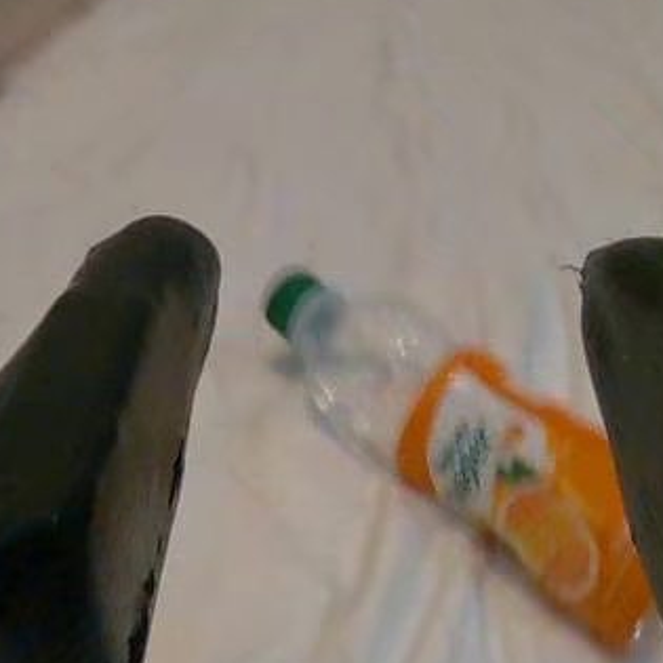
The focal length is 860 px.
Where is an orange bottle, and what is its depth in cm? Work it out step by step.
Pixel: (489, 459)
Endpoints: (427, 497), (518, 382)
Apparent size = sqrt((518 - 427)^2 + (497 - 382)^2) = 147 px
Physical size: about 5.3 cm
Distance from the camera = focal length * physical size / apparent size = 860 * 5.3 / 147 = 31.0 cm
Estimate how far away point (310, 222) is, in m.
0.490
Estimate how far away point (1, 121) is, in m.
0.631
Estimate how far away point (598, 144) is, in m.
0.570
